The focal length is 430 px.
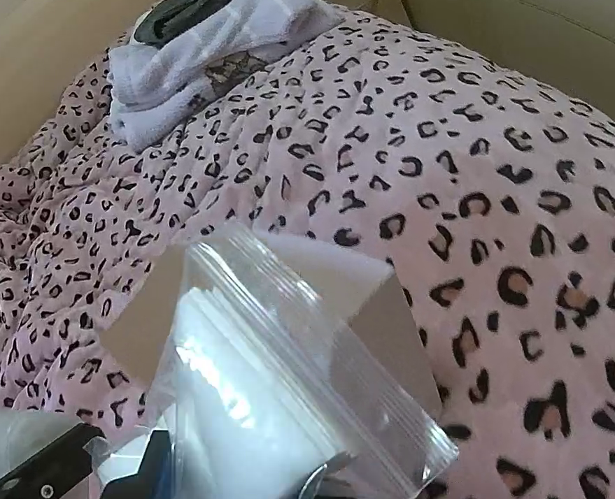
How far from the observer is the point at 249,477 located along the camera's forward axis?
9.2cm

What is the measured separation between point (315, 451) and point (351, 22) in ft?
2.929

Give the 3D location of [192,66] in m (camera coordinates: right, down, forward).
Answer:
(-0.209, -0.370, 0.779)

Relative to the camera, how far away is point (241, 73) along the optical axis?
0.829 meters

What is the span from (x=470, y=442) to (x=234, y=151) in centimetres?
54.5

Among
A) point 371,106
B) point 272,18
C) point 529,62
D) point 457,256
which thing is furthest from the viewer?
point 529,62

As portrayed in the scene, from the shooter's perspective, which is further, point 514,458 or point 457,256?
point 457,256

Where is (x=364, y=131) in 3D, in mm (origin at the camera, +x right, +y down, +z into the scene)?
(81, -164, 577)

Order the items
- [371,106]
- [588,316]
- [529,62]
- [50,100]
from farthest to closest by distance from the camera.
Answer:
[50,100], [529,62], [371,106], [588,316]

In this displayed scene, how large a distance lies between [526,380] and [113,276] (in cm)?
59.1

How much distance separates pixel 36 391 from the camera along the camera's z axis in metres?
0.558

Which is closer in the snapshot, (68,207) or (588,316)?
(588,316)

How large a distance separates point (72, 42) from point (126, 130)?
0.832 m

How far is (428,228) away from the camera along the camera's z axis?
0.431 m

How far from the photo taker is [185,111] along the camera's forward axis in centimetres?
82.9

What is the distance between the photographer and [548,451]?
0.271 metres

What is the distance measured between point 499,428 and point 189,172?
61.7 cm

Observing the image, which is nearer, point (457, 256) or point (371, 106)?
point (457, 256)

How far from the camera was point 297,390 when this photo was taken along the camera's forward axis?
9.8 centimetres

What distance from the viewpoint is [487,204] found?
41.5cm

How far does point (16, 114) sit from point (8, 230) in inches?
28.81

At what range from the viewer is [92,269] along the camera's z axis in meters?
0.685

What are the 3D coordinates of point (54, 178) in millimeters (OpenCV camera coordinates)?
(-599, -197, 913)
